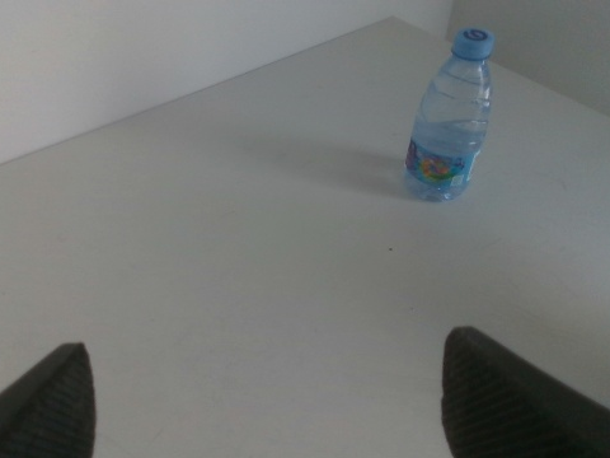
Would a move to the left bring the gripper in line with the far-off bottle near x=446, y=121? no
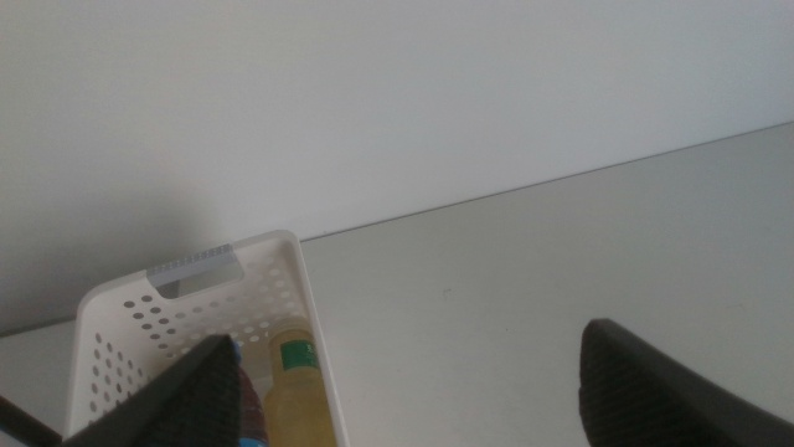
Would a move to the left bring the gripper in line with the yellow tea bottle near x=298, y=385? yes
